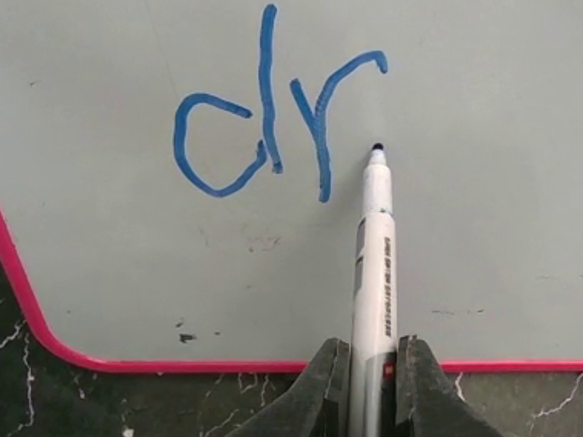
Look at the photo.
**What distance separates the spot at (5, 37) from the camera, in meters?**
0.18 m

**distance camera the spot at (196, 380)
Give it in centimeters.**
29 cm

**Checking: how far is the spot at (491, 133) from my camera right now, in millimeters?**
192 mm

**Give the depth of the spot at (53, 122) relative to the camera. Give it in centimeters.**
20 cm

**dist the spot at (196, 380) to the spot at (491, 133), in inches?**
6 in

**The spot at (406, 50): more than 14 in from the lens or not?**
no

